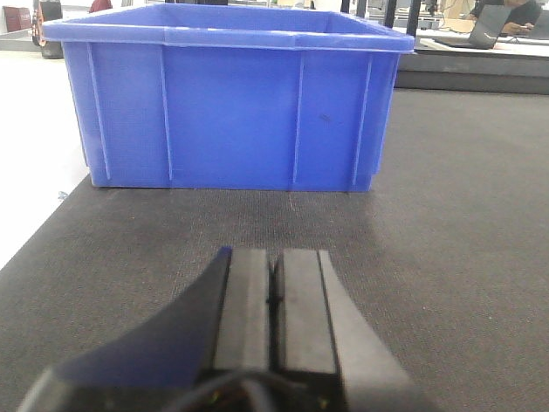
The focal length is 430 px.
Depth estimate for point <320, 387>, please. Give it in cm. A rough figure will do. Say it as you would aloud. Answer: Eight centimetres
delta depth point <515, 125> vs point <89, 92>? Give it in cm. A rough figure will do. Say it as you would aloud. Answer: Thirty-nine centimetres
I'm trying to tell which is farther from the camera, point <462, 346> or point <152, 150>. Answer: Point <152, 150>
Depth estimate for point <221, 120>, please. Give it in cm. A rough figure will do. Say it as you would aloud. Answer: Forty-four centimetres
What's the camera's distance to point <144, 136>? Give it in cm. A rough figure will do. Say it as you would aloud. Answer: Forty-four centimetres
